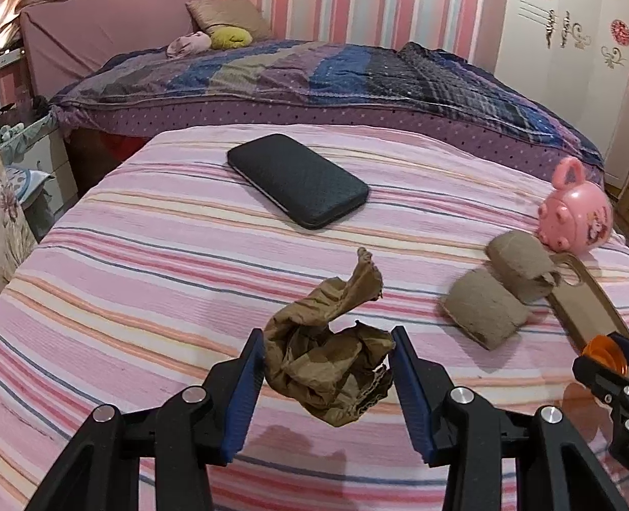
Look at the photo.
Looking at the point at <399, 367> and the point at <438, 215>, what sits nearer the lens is the point at <399, 367>.
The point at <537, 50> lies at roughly 139 cm from the camera.
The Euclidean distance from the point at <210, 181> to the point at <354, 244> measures 17 cm.
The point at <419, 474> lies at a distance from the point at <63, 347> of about 23 cm.
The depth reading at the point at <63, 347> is 16 cm.
